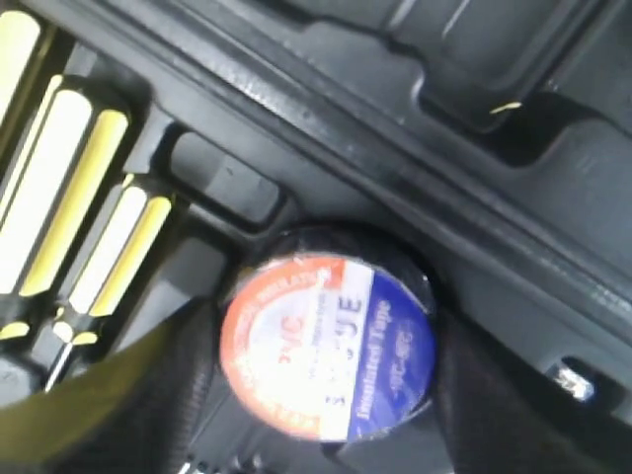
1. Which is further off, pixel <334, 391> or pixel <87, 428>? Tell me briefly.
Pixel <334, 391>.
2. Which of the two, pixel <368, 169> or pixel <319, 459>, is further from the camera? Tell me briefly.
Pixel <319, 459> is further.
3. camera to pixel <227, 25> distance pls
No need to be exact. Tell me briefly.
Close to 4 in.
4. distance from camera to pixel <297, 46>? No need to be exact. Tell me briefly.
It's roughly 4 in from the lens.
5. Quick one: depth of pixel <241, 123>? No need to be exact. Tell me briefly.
Approximately 4 in.
